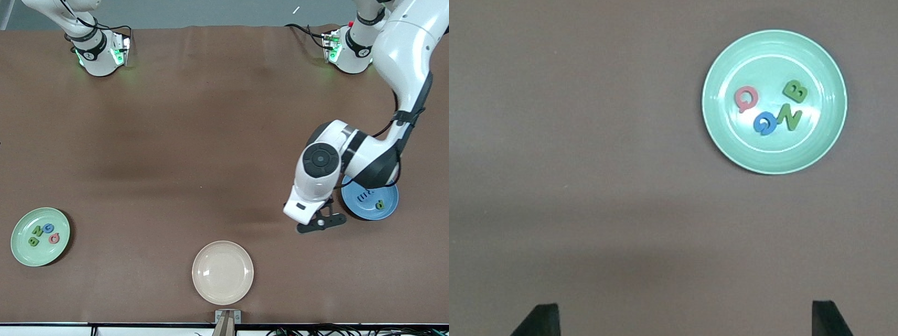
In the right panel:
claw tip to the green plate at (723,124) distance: 43.9 cm
